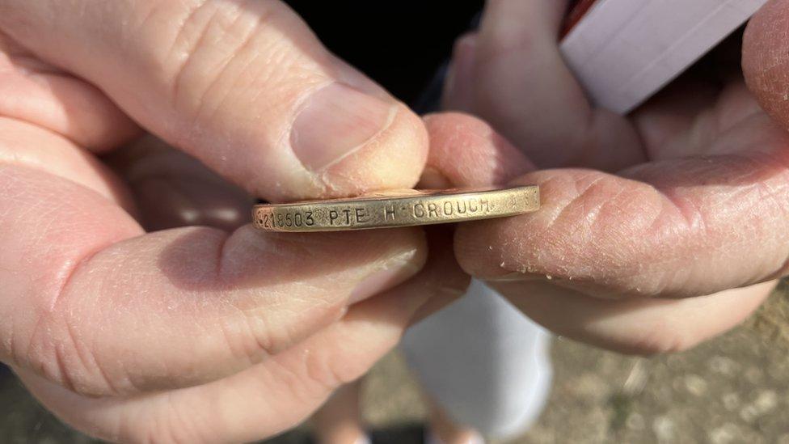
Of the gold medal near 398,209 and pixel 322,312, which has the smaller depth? the gold medal near 398,209
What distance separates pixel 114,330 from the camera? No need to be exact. 14 centimetres
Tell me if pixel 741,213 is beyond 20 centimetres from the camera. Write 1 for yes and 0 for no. 0
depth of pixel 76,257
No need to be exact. 15 centimetres
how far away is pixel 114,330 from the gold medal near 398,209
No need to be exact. 5 centimetres
